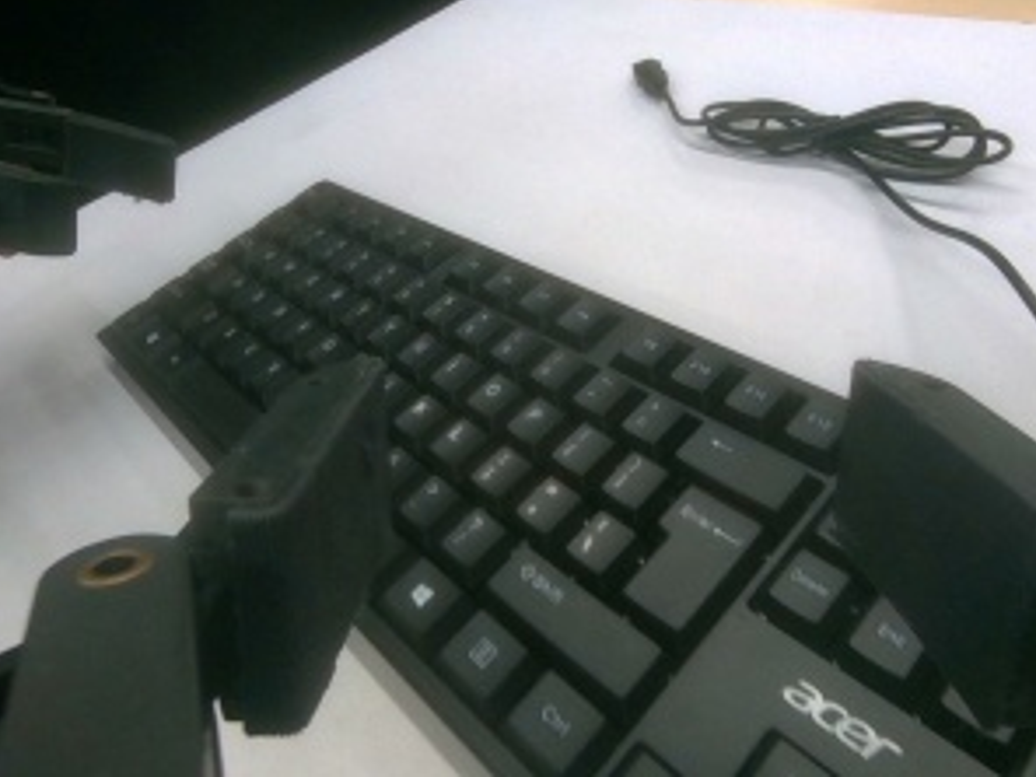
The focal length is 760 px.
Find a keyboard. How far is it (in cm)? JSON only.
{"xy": [624, 610], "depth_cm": 17.8}
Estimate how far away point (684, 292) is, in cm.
28.3
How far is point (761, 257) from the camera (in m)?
0.287
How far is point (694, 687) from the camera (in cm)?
16.2
